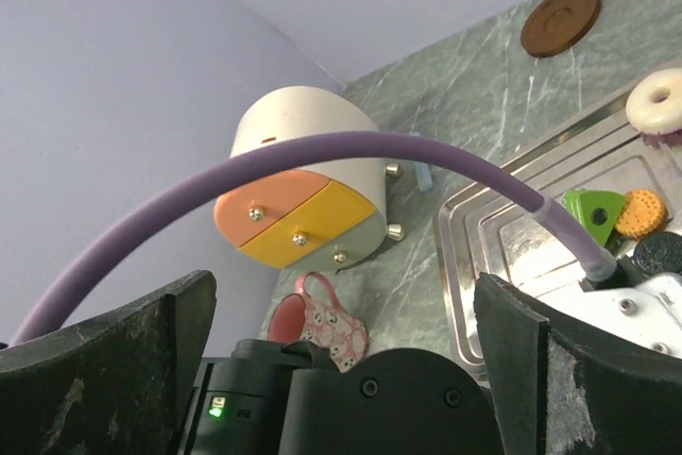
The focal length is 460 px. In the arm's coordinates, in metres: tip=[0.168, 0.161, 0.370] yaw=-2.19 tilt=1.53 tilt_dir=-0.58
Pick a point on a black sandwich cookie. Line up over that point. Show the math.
Black sandwich cookie: pixel (663, 253)
Going straight down, the gripper lands at: (343, 286)
Error right in the image ≈ 0.040 m
Error up in the image ≈ 0.155 m
Image right, in the arm's axes = (cos(yaw), sin(yaw)) = (cos(-2.19), sin(-2.19)) = (-0.580, -0.814)
Image up, in the arm's axes = (-sin(yaw), cos(yaw)) = (0.814, -0.580)
Move = error right × image right + error up × image up = 0.040 × (-0.580, -0.814) + 0.155 × (0.814, -0.580) = (0.103, -0.122) m
Goal = tip + move = (0.168, 0.161) + (0.103, -0.122) = (0.271, 0.039) m
Length of the move = √(0.103² + (-0.122)²) = 0.160 m
Already lined up (within 0.02 m)? 0.160 ≥ 0.02, so no
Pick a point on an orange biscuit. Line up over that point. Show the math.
Orange biscuit: pixel (641, 213)
Going straight down, the gripper lands at: (343, 286)
Error right in the image ≈ 0.038 m
Error up in the image ≈ 0.203 m
Image right, in the arm's axes = (cos(yaw), sin(yaw)) = (cos(-2.19), sin(-2.19)) = (-0.580, -0.814)
Image up, in the arm's axes = (-sin(yaw), cos(yaw)) = (0.814, -0.580)
Move = error right × image right + error up × image up = 0.038 × (-0.580, -0.814) + 0.203 × (0.814, -0.580) = (0.143, -0.149) m
Goal = tip + move = (0.168, 0.161) + (0.143, -0.149) = (0.311, 0.012) m
Length of the move = √(0.143² + (-0.149)²) = 0.207 m
Already lined up (within 0.02 m)? 0.207 ≥ 0.02, so no
